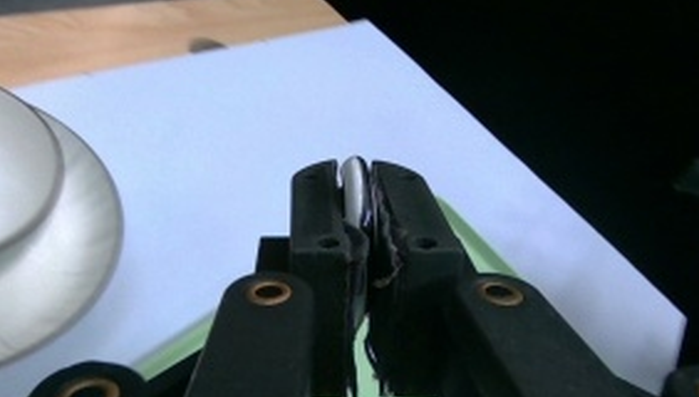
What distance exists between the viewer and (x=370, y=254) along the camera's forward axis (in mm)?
91

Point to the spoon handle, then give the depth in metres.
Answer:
(353, 182), 0.100 metres

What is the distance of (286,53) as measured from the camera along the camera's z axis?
1.821 ft

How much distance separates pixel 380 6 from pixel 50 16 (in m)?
1.09

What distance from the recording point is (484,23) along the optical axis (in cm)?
123.8

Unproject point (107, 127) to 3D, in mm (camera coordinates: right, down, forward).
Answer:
(-173, -51, 371)

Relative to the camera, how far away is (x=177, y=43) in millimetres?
504

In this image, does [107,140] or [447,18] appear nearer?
[107,140]

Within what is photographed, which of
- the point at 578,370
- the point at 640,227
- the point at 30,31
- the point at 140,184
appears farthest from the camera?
the point at 640,227

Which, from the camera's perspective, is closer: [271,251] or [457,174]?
[271,251]

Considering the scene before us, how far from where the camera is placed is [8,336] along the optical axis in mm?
240

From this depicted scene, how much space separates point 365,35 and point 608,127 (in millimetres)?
651

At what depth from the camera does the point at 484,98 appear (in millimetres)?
1268

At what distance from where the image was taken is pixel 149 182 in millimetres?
361

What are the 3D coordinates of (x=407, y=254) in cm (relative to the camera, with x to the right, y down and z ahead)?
(0.8, 0.8, 8.0)

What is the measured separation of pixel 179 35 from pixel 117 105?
15.3 cm

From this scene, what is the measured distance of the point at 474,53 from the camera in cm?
126.5

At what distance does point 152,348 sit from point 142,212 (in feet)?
0.32
